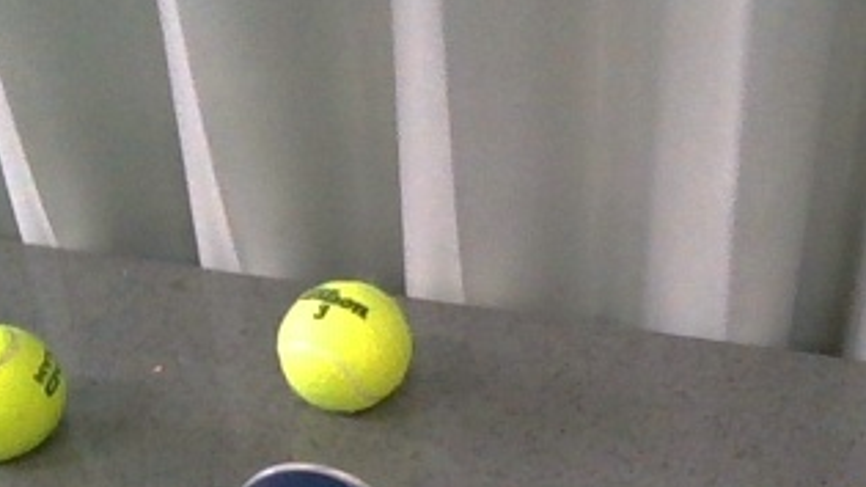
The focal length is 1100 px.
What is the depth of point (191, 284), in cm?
71.0
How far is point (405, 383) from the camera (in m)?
0.623
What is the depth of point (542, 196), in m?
0.668
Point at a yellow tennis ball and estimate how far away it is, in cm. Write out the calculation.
Pixel: (347, 337)
Edge pixels: (279, 346), (411, 346)
Apparent size = 411 − 279 = 132 px
Real size ≈ 6.8 cm
Distance = focal length × real size ÷ apparent size = 1100 × 6.8 ÷ 132 = 56.7 cm
